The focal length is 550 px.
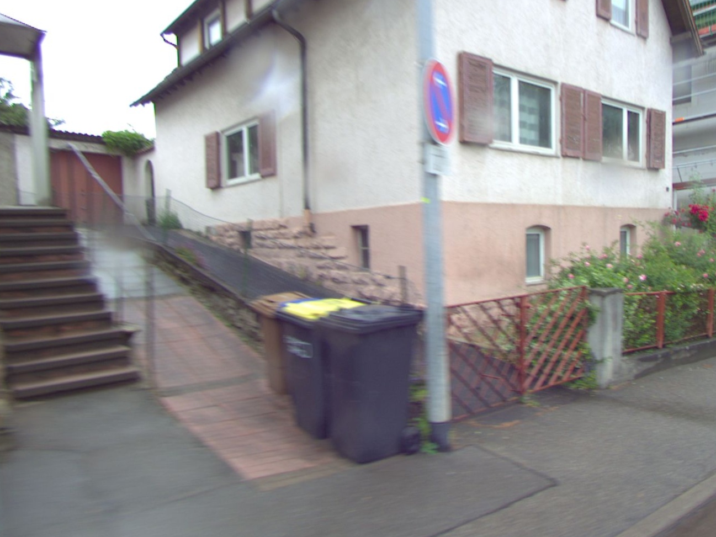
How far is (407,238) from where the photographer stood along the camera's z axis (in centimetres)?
822

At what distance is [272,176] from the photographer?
11.3 meters

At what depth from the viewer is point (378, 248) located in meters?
8.65

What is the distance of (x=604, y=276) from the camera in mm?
6209

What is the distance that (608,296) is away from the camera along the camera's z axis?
587 cm

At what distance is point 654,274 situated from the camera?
7380mm

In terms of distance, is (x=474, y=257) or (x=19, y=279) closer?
(x=19, y=279)

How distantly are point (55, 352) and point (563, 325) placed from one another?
17.4ft

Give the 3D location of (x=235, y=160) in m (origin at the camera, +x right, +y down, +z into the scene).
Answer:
(-2.96, -2.53, 13.58)

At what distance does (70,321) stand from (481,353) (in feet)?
15.5

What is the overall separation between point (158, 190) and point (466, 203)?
1167 centimetres

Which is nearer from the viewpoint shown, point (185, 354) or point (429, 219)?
point (185, 354)

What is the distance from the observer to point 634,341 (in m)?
6.61

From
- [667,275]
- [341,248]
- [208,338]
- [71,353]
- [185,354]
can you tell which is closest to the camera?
[71,353]

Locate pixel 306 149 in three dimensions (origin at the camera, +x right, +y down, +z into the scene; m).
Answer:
(-0.93, -2.09, 10.11)

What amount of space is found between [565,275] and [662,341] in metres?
1.50

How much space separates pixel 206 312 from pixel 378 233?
2.86 metres

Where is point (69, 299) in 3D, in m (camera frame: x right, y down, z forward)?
(-3.11, 0.33, 6.15)

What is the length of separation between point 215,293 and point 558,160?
6230 millimetres

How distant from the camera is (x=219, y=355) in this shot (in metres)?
6.28

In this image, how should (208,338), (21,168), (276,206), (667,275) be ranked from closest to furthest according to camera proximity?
(208,338) < (667,275) < (276,206) < (21,168)

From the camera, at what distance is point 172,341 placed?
258 inches
